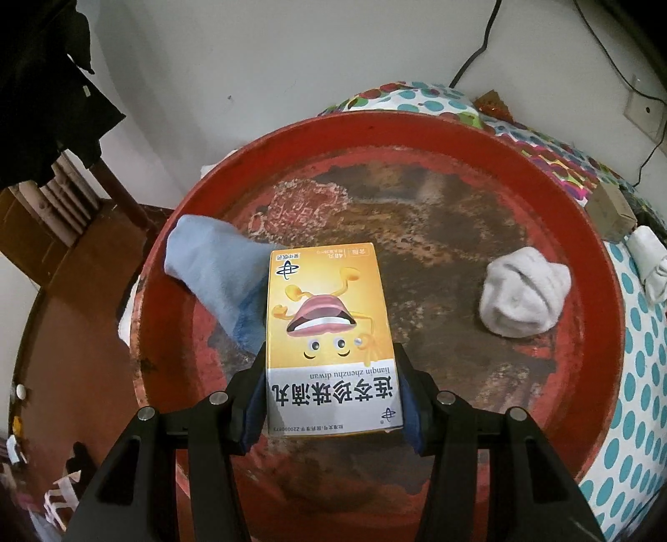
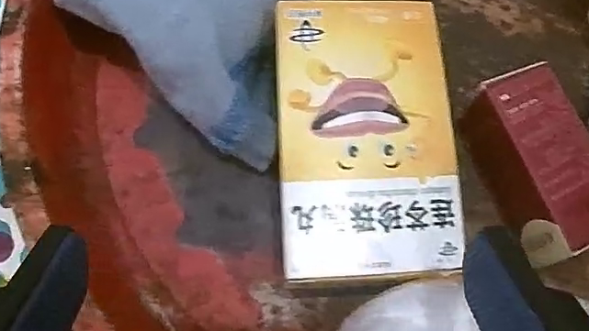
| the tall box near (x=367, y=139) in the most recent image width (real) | 5.1cm |
